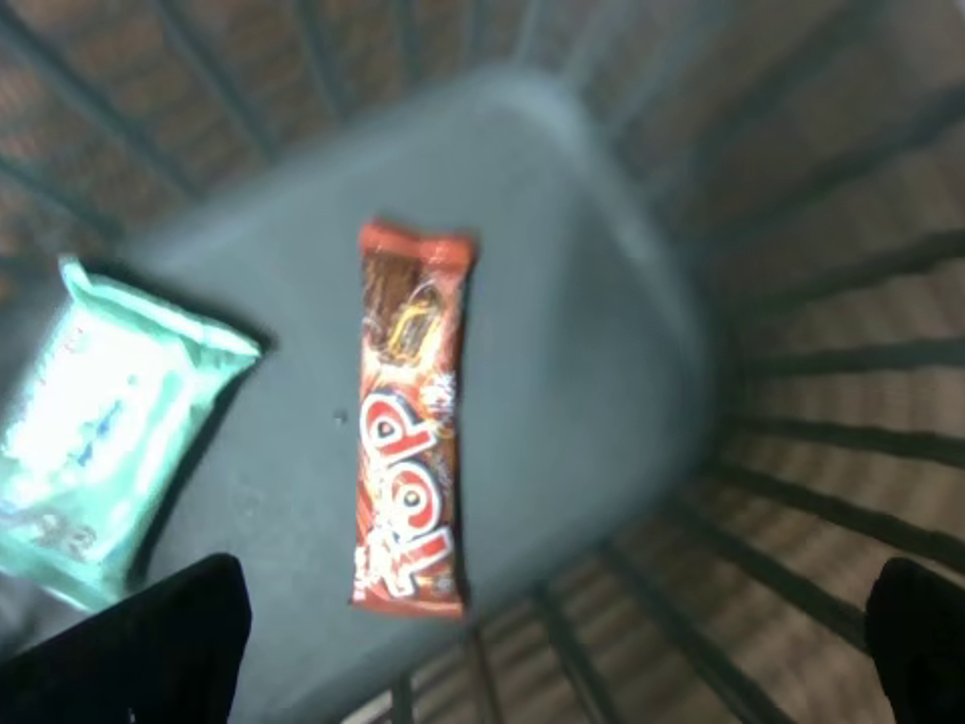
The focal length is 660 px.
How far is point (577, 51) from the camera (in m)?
0.302
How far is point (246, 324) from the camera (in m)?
0.296
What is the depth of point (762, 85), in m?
0.222
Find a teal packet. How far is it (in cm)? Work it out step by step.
Location: (47, 505)
Edges: (7, 572), (161, 301)
Size in pixels = sqrt((161 - 7)**2 + (572 - 301)**2) = 312 px
Actual size ~ 12.4 cm
Depth = focal length * actual size / size in pixels = 660 * 12.4 / 312 = 26.2 cm
